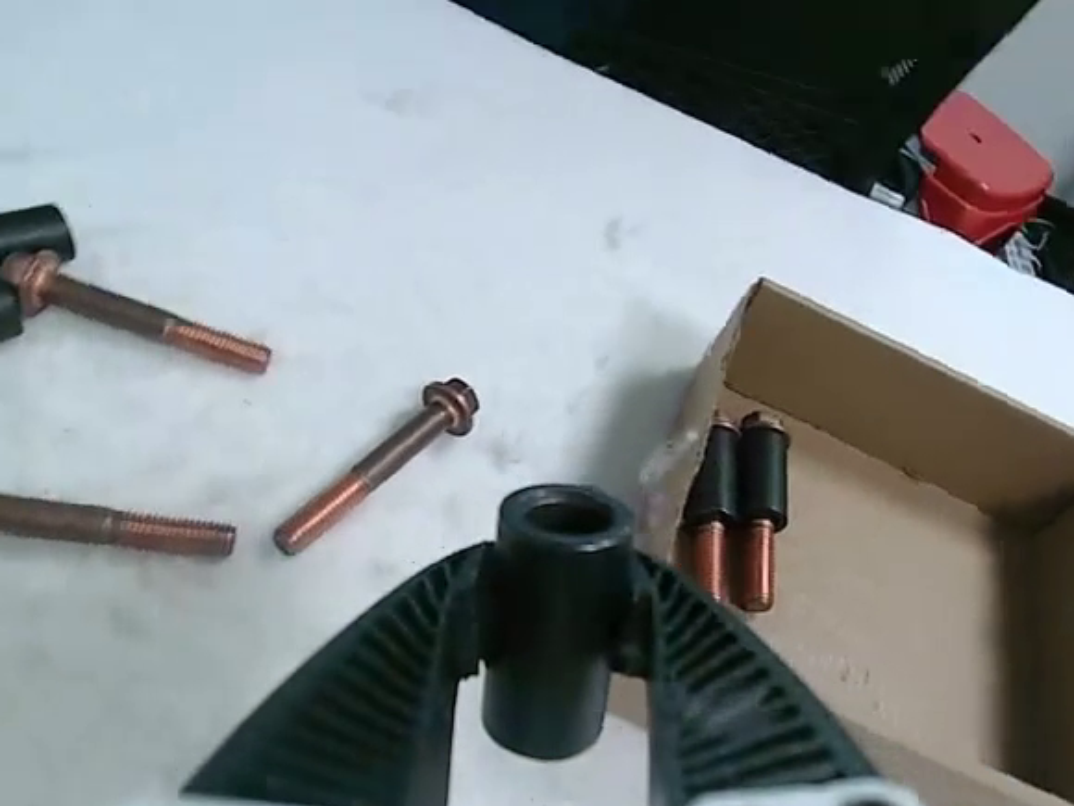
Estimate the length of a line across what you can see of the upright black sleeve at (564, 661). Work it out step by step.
True size ≈ 4.1 cm
Edges: (564, 484), (564, 758)
Size in pixels = 758 − 484 = 274 px
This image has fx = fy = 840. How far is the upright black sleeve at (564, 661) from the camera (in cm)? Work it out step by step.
Distance from the camera = focal length × true size / size in pixels = 840 × 4.1 / 274 = 12.6 cm
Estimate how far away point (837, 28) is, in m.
0.46
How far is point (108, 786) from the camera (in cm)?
18.5
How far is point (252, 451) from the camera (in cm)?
24.5
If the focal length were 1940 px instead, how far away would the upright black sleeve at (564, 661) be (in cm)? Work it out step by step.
Distance from the camera = focal length × true size / size in pixels = 1940 × 4.1 / 274 = 29.0 cm
